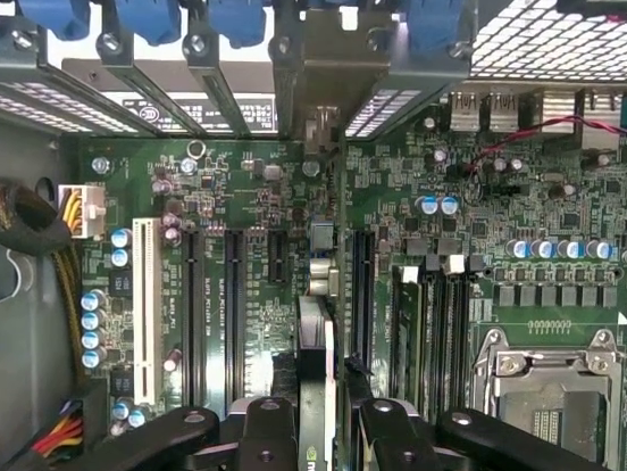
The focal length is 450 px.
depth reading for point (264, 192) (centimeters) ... 21.4
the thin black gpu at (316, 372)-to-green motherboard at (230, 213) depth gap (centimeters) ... 8.4
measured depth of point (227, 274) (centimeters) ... 21.5
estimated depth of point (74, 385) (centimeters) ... 21.5
